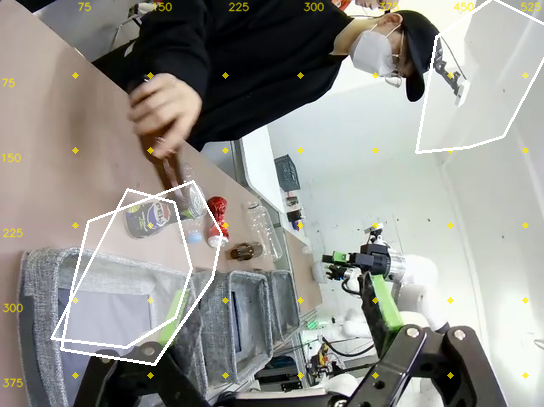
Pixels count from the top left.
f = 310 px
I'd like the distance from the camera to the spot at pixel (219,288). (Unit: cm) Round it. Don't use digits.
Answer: fifty-three centimetres
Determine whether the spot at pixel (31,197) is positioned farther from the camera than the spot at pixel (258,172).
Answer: no
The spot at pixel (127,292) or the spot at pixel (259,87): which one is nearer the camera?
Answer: the spot at pixel (127,292)
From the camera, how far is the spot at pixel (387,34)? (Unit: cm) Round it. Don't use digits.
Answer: sixty-one centimetres
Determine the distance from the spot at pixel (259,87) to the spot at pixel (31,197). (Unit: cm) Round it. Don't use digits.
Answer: fifty-seven centimetres
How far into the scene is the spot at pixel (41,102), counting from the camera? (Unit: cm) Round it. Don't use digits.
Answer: thirty-two centimetres
